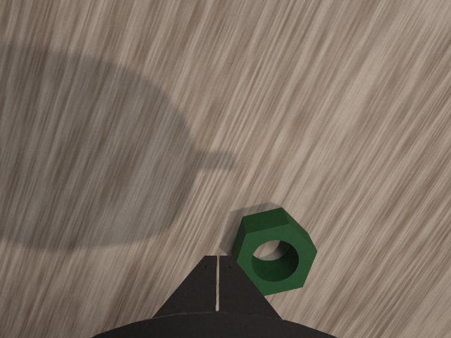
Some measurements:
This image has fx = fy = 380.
> Still short of the nut at (281, 267) after the jaws advance 0.02 m straight ahead? Write 1 for yes and 0 for no.
1
> How far is the point at (51, 253) from the end of the gripper fingers (meters)?
0.123
> How much more forward travel do the fingers need to be level with the point at (37, 202) (meters)?
0.068
> Say the move that gets the fingers lined up with the nut at (281, 267). Measure in meters. Positive means right and up.
[+0.034, -0.054]
> left or right of the jaws: the point at (356, 98)
right
